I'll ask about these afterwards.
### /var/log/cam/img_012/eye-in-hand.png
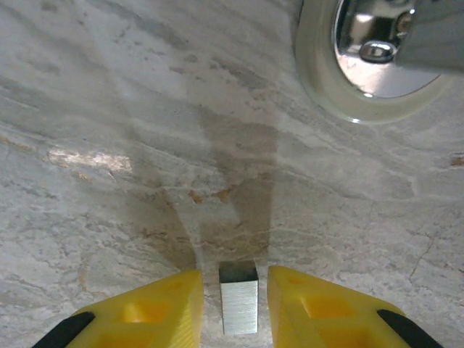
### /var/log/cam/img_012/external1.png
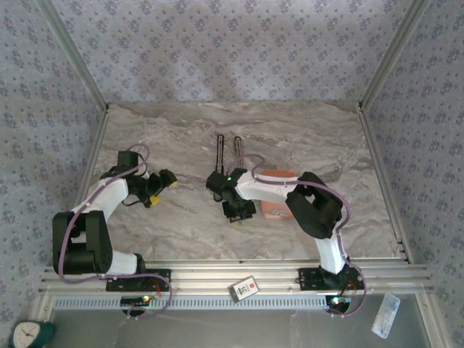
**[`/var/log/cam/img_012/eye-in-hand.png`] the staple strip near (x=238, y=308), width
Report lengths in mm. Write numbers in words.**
thirteen millimetres

